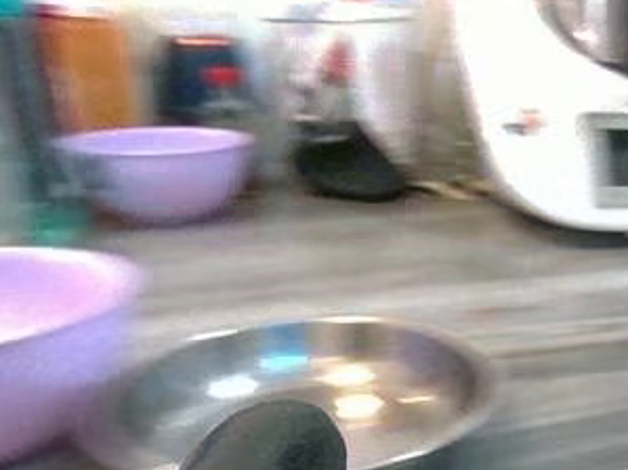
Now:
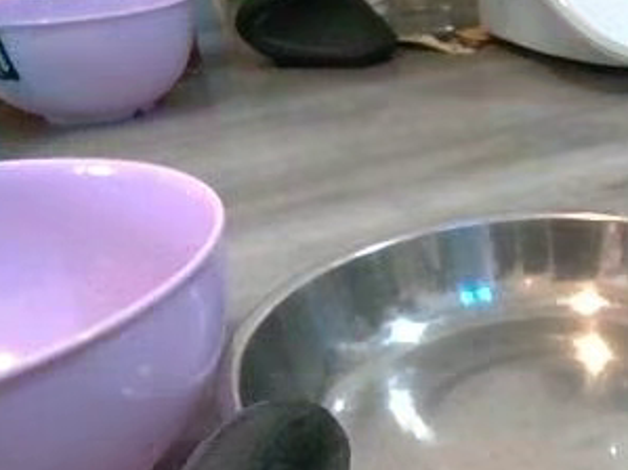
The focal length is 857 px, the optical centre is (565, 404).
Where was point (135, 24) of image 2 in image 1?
[195, 159]
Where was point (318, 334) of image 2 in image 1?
[180, 374]
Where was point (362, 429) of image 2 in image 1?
[185, 433]
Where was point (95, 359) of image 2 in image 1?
[0, 355]
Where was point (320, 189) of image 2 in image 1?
[279, 289]
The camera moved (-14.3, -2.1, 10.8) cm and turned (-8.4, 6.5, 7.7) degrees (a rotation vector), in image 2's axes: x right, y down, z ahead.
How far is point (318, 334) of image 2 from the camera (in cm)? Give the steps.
Match in image 1: (180, 374)
Lens distortion: small
Corrected for the turn = (180, 374) rotated by (8.4, -6.5, -7.7) degrees = (41, 304)
Parallax in x = 41 - 318 = -277 px
Pixels from centre = 41 - 565 = -524 px
Depth = (focal length * move right - pixels from centre * move ahead) / parallax = (857 * (-14.3) - (-524) * 10.8) / (-277) = (-12255.1 - (-5659.2)) / (-277) = -6595.9 / (-277) = 23.8 cm
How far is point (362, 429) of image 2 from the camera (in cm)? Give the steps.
Match in image 1: (185, 433)
Lens distortion: small
Corrected for the turn = (185, 433) rotated by (8.4, -6.5, -7.7) degrees = (61, 366)
Parallax in x = 61 - 362 = -301 px
Pixels from centre = 61 - 565 = -504 px
Depth = (focal length * move right - pixels from centre * move ahead) / parallax = (857 * (-14.3) - (-504) * 10.8) / (-301) = (-12255.1 - (-5443.2)) / (-301) = -6811.9 / (-301) = 22.6 cm
